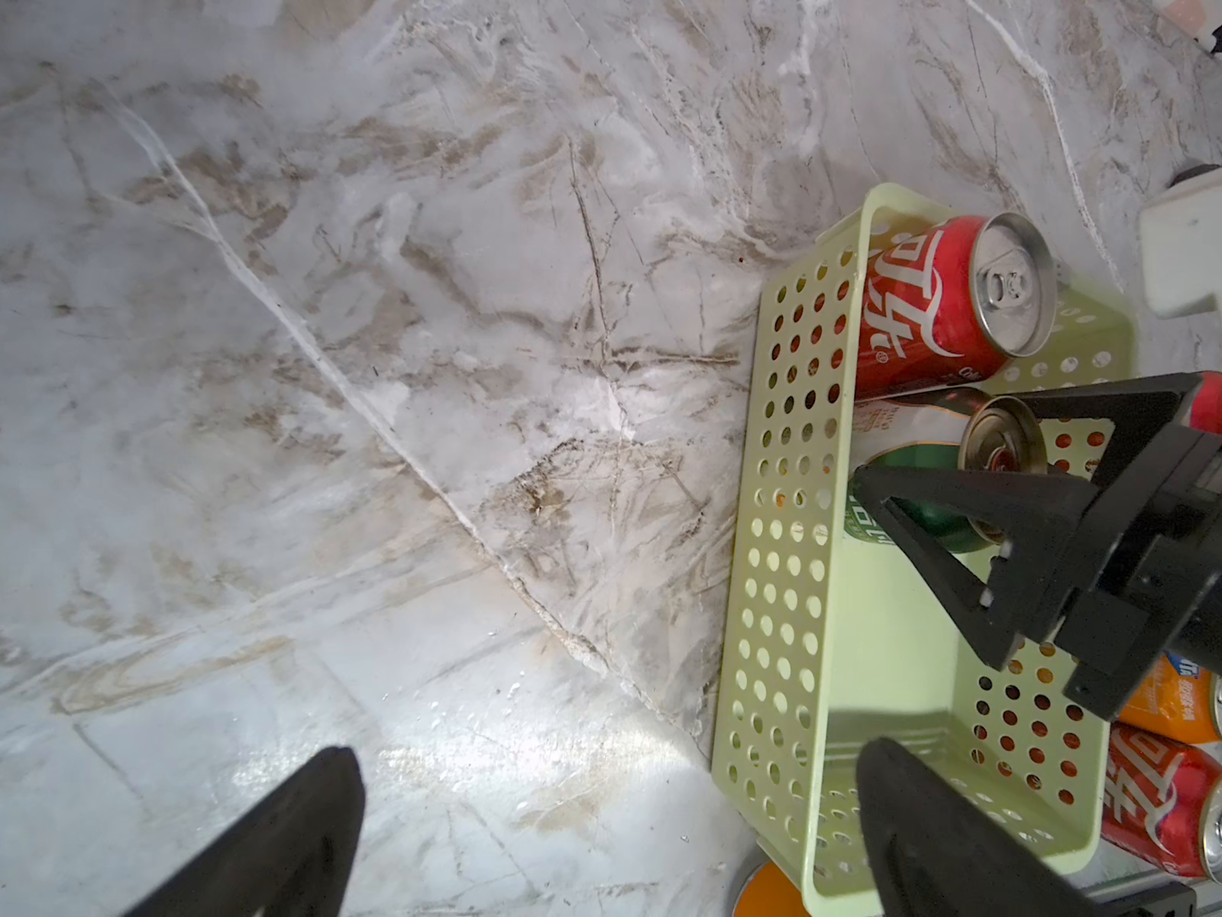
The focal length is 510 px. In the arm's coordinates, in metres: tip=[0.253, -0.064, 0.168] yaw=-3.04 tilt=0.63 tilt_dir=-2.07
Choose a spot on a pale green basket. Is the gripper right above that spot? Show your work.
Pale green basket: pixel (779, 556)
Going straight down, the gripper lands at: (480, 608)
Gap right in the picture ≈ 0.132 m
Gap up in the picture ≈ 0.021 m
Picture right, in the arm's axes = (cos(yaw), sin(yaw)) = (cos(-3.04), sin(-3.04)) = (-0.995, -0.101)
Picture up, in the arm's axes = (-sin(yaw), cos(yaw)) = (0.101, -0.995)
Move = gap right · picture right + gap up · picture up = 0.132 · (-0.995, -0.101) + 0.021 · (0.101, -0.995) = (-0.129, -0.034) m
New position = tip + move = (0.253, -0.064) + (-0.129, -0.034) = (0.124, -0.098) m
Distance to move = √((-0.129)² + (-0.034)²) = 0.133 m
Lined up (within 0.02 m)? 0.133 ≥ 0.02, so no
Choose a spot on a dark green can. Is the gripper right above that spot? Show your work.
Dark green can: pixel (929, 458)
Going straight down, the gripper lands at: (480, 608)
Gap right in the picture ≈ 0.159 m
Gap up in the picture ≈ 0.061 m
Picture right, in the arm's axes = (cos(yaw), sin(yaw)) = (cos(-3.04), sin(-3.04)) = (-0.995, -0.101)
Picture up, in the arm's axes = (-sin(yaw), cos(yaw)) = (0.101, -0.995)
Move = gap right · picture right + gap up · picture up = 0.159 · (-0.995, -0.101) + 0.061 · (0.101, -0.995) = (-0.152, -0.077) m
New position = tip + move = (0.253, -0.064) + (-0.152, -0.077) = (0.101, -0.141) m
Distance to move = √((-0.152)² + (-0.077)²) = 0.170 m
Lined up (within 0.02 m)? 0.170 ≥ 0.02, so no
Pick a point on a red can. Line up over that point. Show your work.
Red can: pixel (930, 306)
Going straight down, the gripper lands at: (480, 608)
Gap right in the picture ≈ 0.156 m
Gap up in the picture ≈ 0.117 m
Picture right, in the arm's axes = (cos(yaw), sin(yaw)) = (cos(-3.04), sin(-3.04)) = (-0.995, -0.101)
Picture up, in the arm's axes = (-sin(yaw), cos(yaw)) = (0.101, -0.995)
Move = gap right · picture right + gap up · picture up = 0.156 · (-0.995, -0.101) + 0.117 · (0.101, -0.995) = (-0.143, -0.132) m
New position = tip + move = (0.253, -0.064) + (-0.143, -0.132) = (0.110, -0.196) m
Distance to move = √((-0.143)² + (-0.132)²) = 0.195 m
Already lined up (within 0.02 m)? 0.195 ≥ 0.02, so no
